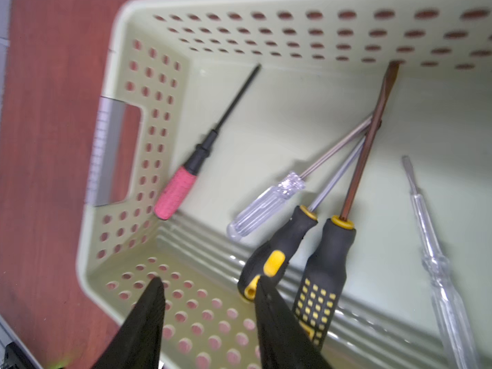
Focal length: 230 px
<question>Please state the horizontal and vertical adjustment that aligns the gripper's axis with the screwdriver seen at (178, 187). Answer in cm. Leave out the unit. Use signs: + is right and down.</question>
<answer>[-3.5, 3.1]</answer>
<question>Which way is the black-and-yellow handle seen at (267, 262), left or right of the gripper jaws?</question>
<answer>right</answer>
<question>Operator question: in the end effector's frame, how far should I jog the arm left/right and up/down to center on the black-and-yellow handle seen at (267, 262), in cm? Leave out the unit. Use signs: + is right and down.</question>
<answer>[3.9, 5.3]</answer>
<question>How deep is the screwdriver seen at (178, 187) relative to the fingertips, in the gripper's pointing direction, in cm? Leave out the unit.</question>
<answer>12.1</answer>
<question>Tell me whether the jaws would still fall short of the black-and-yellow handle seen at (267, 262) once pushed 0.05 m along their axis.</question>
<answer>Yes.</answer>
